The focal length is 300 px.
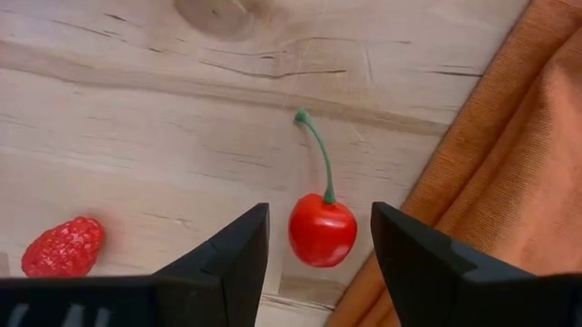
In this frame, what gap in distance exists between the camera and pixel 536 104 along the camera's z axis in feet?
0.292

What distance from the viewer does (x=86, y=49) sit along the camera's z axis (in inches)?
4.07

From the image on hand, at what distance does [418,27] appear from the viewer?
0.312ft

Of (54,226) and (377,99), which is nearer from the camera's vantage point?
(377,99)

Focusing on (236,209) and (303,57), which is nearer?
(303,57)

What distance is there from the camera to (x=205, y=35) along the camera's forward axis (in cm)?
10.0

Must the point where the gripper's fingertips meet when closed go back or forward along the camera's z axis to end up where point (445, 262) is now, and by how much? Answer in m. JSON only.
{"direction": "back", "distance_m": 0.046}

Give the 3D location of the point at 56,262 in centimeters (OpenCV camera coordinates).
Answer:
(-9.2, 3.8, 11.2)

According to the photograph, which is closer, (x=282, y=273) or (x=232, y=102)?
(x=232, y=102)

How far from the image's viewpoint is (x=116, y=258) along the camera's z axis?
0.132m

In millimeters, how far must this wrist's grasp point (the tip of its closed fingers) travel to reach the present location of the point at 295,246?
16

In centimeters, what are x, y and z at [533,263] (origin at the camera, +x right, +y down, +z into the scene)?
(8.6, 3.6, 10.6)

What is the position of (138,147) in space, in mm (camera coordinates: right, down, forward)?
(-62, -6, 114)

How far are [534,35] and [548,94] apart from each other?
0.019m

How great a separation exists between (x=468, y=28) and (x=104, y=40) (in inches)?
4.84

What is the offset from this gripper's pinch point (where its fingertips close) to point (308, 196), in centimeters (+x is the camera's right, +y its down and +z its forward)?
(-0.6, -0.6, 0.1)

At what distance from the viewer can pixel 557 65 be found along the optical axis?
85 mm

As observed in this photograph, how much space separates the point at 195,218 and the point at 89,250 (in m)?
0.044

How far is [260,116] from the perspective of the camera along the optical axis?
0.107 meters

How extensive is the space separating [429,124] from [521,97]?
28 mm

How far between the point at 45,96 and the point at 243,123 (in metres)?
0.076

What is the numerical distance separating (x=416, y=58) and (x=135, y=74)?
9.8 centimetres

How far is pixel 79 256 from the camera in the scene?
0.116 metres

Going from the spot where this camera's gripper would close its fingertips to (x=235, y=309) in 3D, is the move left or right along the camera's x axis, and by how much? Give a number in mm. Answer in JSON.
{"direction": "left", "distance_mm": 24}

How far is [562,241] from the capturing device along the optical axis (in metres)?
0.104
